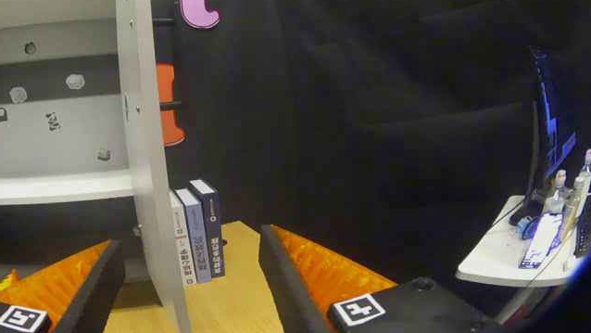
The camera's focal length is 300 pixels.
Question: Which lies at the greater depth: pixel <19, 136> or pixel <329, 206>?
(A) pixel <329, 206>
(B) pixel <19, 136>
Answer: A

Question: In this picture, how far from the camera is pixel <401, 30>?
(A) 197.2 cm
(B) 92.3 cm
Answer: B

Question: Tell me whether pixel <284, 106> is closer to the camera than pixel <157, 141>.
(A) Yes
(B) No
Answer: B

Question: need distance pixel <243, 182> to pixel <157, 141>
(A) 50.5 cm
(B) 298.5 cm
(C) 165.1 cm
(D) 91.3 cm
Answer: D

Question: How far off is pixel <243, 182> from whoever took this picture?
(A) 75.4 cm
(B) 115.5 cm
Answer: B

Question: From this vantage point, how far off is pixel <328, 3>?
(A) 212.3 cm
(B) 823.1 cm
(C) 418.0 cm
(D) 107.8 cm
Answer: D

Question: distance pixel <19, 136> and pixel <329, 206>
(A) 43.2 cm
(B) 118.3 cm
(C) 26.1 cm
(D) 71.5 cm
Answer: B

